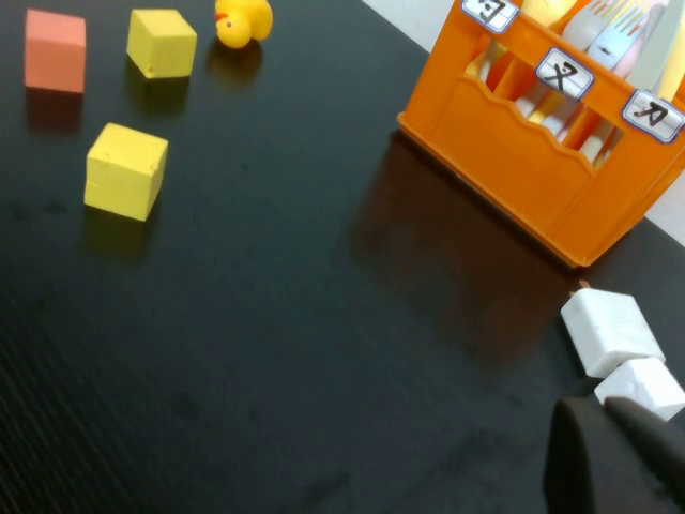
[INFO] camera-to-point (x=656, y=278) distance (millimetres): 510
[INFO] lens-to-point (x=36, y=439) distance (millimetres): 265
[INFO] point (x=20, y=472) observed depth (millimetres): 254
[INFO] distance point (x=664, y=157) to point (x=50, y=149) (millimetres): 374
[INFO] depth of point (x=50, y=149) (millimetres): 377
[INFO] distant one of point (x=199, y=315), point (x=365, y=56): point (x=365, y=56)
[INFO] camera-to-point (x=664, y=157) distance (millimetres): 415
